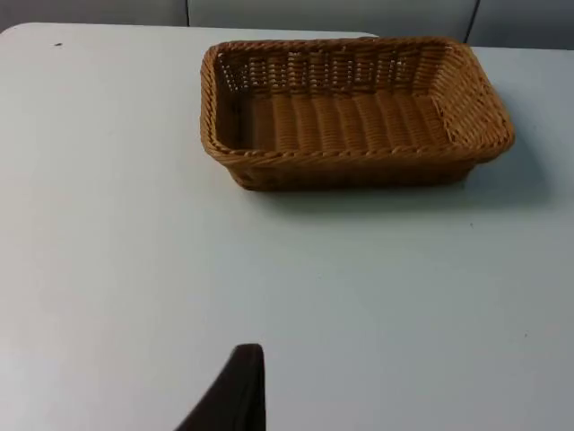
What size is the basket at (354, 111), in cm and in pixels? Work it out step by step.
Actual size ~ 30.3 cm
Opposite edges: (200, 117), (504, 109)
Apparent size = sqrt((504 - 200)**2 + (117 - 109)**2) = 304 px
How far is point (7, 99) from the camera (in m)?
0.636
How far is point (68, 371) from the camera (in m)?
0.425
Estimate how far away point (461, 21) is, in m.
0.797
